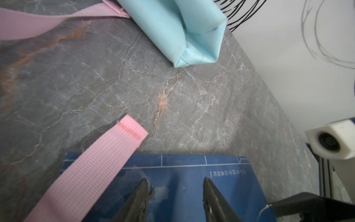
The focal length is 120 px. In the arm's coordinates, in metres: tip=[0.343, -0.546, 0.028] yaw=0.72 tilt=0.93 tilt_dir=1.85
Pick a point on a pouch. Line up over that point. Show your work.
Pouch: pixel (182, 28)
Where the gripper would land: (167, 182)
Gap right in the picture: about 0.006 m
Gap up in the picture: about 0.150 m
Picture right, in the arm's axes = (cos(yaw), sin(yaw)) = (cos(0.72), sin(0.72)) = (0.752, 0.659)
Picture up, in the arm's axes = (-sin(yaw), cos(yaw)) = (-0.659, 0.752)
Move = gap right * picture right + gap up * picture up = 0.006 * (0.752, 0.659) + 0.150 * (-0.659, 0.752) = (-0.094, 0.117) m
New position = tip + move = (0.343, -0.546) + (-0.094, 0.117) = (0.249, -0.429) m
Length of the move = sqrt((-0.094)^2 + 0.117^2) = 0.150 m
Lined up already (within 0.02 m)? 0.150 >= 0.02, so no
